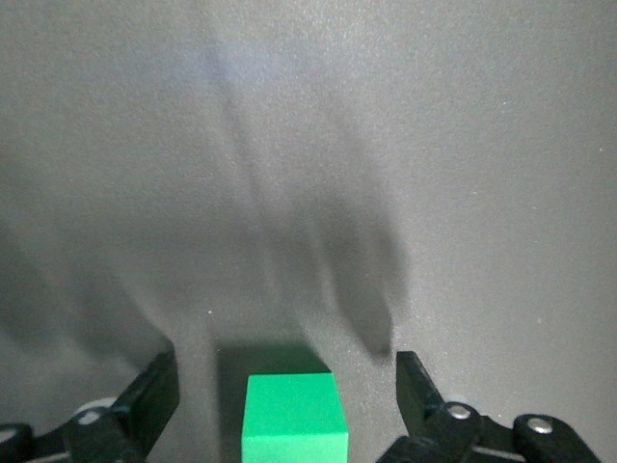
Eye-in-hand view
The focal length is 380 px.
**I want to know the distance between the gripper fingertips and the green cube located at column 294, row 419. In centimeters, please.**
4.2 cm

